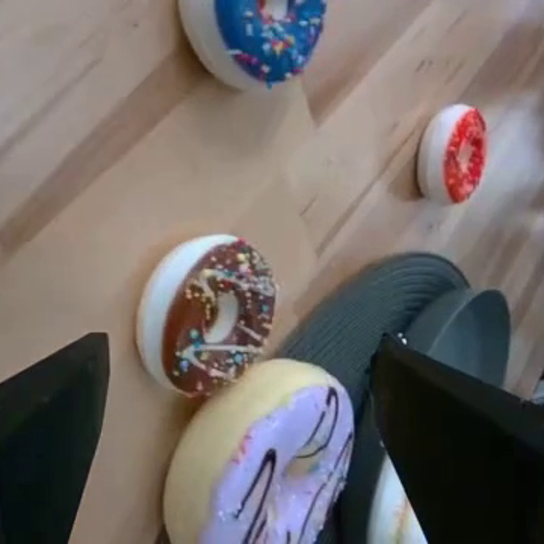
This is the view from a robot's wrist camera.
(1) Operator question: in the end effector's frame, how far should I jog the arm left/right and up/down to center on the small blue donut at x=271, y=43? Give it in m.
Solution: Go 0.007 m to the right and 0.069 m up.
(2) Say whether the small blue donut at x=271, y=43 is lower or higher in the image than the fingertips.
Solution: The small blue donut at x=271, y=43 is higher in the image.
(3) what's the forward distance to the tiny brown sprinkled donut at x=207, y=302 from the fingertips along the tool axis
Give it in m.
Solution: Estimated 0.028 m.
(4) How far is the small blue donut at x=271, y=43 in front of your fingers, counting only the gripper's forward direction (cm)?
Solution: 4.2 cm along the approach axis.
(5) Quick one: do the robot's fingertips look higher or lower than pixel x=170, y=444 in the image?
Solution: The robot's fingertips are higher in the image.
